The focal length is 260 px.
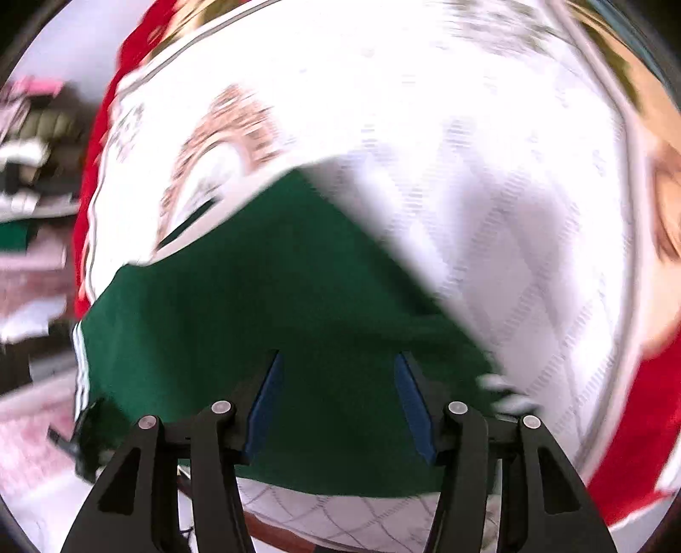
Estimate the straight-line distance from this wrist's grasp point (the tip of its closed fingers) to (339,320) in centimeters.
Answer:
2.8

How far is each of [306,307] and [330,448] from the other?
9.0 cm

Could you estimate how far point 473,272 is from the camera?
0.152 m

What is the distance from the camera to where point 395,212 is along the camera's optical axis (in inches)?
6.43

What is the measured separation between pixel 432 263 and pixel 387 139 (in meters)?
0.091

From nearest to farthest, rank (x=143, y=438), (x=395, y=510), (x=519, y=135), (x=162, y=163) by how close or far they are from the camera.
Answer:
1. (x=143, y=438)
2. (x=519, y=135)
3. (x=395, y=510)
4. (x=162, y=163)

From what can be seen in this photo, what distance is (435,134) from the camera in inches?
5.70

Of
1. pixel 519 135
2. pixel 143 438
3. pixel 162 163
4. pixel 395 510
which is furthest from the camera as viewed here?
pixel 162 163

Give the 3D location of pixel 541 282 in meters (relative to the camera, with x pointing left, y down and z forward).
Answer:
(-0.145, -0.004, 0.146)

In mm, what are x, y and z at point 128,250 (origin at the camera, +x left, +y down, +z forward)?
(321, -58, 304)

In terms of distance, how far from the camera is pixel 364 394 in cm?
14.2

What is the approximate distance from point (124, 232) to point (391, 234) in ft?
1.310

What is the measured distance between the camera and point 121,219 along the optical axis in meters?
0.309

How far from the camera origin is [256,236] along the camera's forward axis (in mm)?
167

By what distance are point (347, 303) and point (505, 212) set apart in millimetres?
123

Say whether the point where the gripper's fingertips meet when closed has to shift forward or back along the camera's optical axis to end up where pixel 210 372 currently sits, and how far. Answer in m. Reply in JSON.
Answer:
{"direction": "forward", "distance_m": 0.030}

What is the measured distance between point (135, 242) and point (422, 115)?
0.384m

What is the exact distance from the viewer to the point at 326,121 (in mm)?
177

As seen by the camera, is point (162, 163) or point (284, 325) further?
point (162, 163)

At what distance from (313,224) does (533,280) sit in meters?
0.159

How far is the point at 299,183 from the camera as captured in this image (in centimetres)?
17.5

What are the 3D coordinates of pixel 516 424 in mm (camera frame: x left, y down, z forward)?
(-62, 47, 66)

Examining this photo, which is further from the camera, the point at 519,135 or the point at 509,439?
the point at 519,135

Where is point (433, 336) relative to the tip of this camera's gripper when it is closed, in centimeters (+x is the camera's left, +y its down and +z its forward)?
(-5.6, -0.8, 1.9)

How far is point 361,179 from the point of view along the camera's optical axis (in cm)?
17.0

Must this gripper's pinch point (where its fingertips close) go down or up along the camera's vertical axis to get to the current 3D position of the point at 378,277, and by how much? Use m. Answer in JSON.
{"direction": "up", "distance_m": 0.043}
